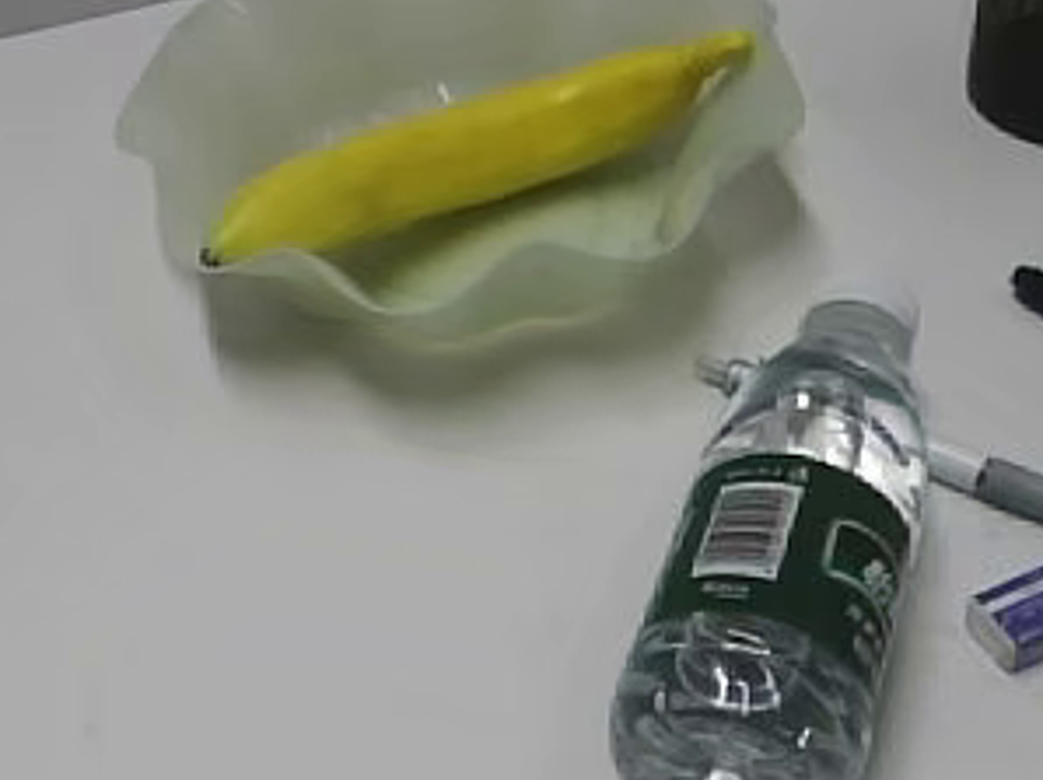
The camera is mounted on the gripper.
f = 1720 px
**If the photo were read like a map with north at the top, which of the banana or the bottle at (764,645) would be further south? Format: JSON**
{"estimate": "the bottle"}

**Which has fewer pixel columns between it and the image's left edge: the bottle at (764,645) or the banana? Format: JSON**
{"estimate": "the banana"}

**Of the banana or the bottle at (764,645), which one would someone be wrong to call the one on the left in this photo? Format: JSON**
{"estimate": "the bottle"}

